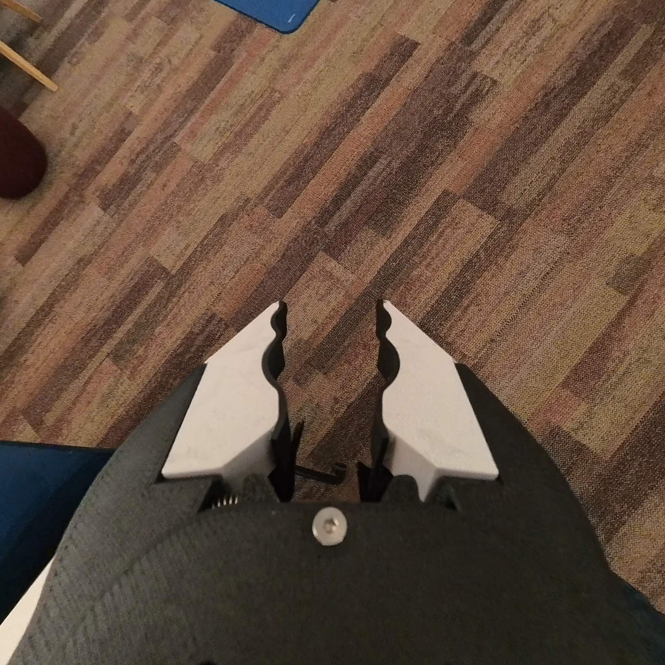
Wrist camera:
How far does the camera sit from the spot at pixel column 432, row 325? Roughly 42.5 in from the viewpoint.
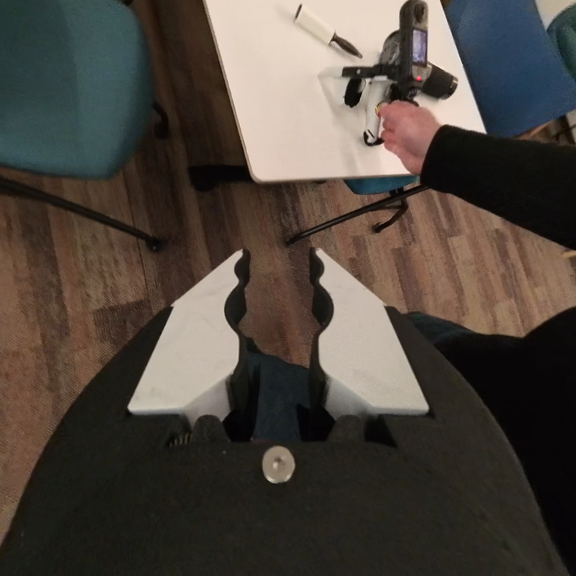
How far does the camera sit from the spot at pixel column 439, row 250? Roughly 66.9 in from the viewpoint.
